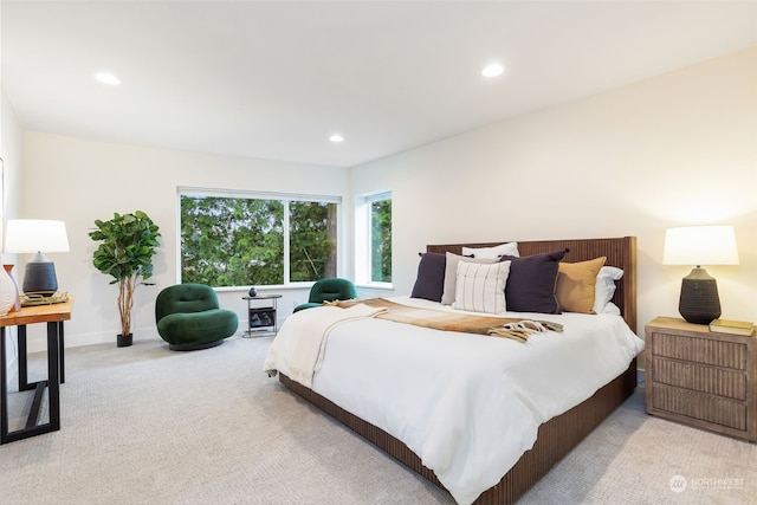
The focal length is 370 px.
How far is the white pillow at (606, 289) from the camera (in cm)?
287.7
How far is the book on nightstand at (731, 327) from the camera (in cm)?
230.3
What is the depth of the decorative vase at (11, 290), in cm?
233.2
